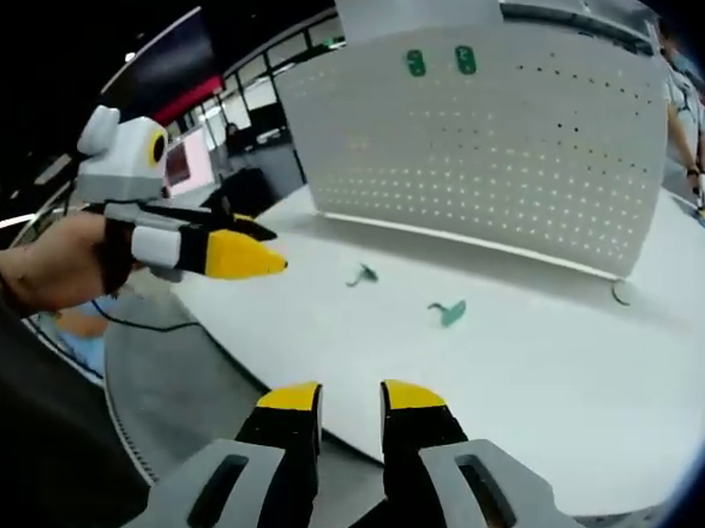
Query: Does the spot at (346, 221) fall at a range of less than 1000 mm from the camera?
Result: Yes
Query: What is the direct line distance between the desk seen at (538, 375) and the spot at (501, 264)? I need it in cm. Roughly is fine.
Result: Looks like 20 cm.
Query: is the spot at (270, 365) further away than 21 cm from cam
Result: Yes
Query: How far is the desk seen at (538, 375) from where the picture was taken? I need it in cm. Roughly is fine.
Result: Estimated at 22 cm.
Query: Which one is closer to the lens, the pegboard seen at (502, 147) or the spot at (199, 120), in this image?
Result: Looks like the pegboard seen at (502, 147).
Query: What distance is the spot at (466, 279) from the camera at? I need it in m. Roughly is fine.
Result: Roughly 0.37 m from the viewpoint.
